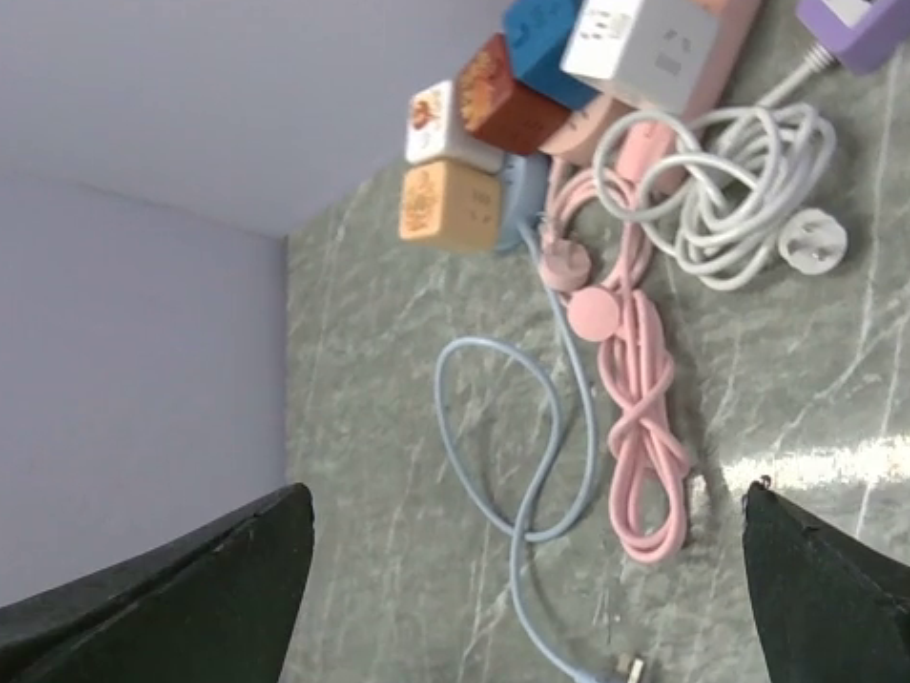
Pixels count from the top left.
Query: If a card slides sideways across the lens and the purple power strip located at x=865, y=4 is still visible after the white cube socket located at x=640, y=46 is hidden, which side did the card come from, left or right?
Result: left
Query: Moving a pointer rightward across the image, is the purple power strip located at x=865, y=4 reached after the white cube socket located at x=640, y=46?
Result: yes
